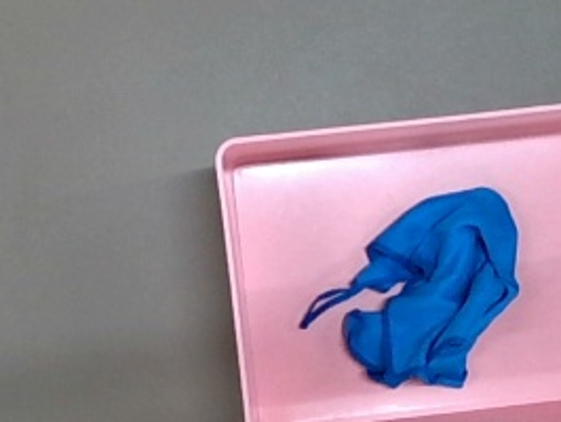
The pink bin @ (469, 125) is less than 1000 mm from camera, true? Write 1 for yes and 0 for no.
1
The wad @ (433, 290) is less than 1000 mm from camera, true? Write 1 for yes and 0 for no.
1
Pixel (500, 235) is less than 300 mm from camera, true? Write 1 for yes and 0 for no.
0
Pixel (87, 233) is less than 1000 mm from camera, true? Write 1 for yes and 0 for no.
1
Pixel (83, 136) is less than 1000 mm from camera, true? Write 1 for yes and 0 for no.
1
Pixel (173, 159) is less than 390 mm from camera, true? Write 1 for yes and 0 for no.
0
